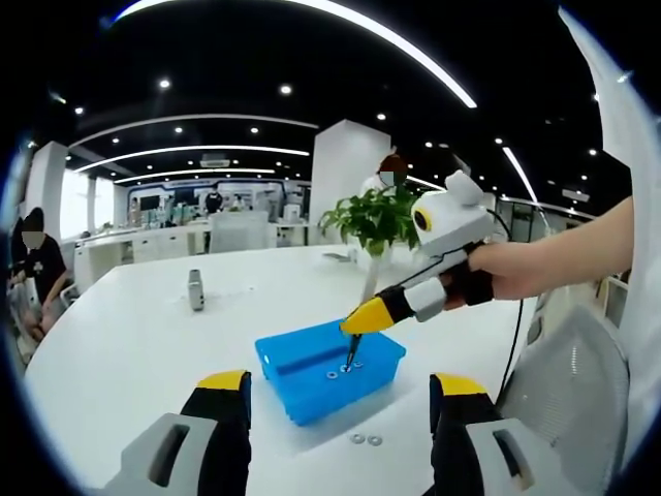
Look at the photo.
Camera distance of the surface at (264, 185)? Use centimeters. 473.5 centimeters.
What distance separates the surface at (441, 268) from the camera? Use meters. 0.176 meters.
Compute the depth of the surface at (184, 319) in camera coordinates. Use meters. 0.368 meters.
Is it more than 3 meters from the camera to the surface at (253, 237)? No.
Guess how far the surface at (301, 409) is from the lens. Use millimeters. 183 millimeters.
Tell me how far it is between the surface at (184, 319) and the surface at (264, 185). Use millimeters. 5085 millimeters.
